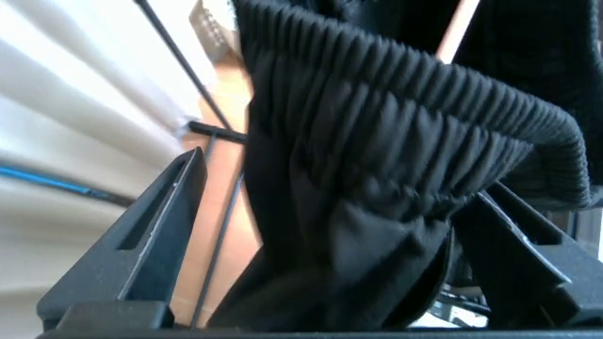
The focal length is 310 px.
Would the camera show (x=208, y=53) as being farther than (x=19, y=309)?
Yes

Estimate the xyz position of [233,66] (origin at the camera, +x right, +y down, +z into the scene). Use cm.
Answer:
(-29.0, -46.6, 138.2)

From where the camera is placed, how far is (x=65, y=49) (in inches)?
27.33

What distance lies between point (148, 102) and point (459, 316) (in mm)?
1173

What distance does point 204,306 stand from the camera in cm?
112.4

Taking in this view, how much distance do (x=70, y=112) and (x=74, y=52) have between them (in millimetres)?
145

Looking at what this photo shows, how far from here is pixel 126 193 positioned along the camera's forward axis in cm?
93.4

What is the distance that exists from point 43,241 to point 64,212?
0.358ft

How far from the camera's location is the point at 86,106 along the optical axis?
0.730 meters

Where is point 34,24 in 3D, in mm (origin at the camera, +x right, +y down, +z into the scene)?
(-523, -290, 608)

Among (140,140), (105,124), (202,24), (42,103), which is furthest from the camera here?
(202,24)

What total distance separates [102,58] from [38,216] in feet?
1.362

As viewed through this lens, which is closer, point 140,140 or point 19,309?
point 19,309

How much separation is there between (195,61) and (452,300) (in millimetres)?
1208

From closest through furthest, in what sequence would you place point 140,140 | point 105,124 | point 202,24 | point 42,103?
point 42,103 → point 105,124 → point 140,140 → point 202,24

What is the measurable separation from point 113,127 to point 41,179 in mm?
228

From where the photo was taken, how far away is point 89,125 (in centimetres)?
78.9

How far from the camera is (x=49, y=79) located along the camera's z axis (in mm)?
615

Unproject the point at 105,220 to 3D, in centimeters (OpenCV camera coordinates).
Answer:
(-56.4, 15.0, 89.4)

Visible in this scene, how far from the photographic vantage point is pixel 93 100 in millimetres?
732

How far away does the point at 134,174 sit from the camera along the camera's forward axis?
1.003 m

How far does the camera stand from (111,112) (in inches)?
31.53
